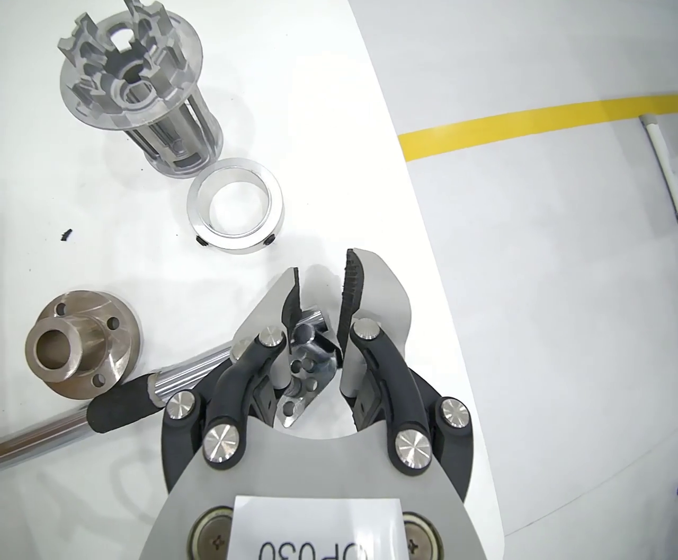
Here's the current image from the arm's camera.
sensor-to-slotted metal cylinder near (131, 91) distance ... 9.5 cm
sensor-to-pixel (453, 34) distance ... 93.1 cm
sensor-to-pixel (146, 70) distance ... 9.1 cm
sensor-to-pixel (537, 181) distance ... 92.5 cm
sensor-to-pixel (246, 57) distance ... 15.9 cm
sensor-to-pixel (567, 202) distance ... 92.0 cm
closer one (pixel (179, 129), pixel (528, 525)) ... pixel (179, 129)
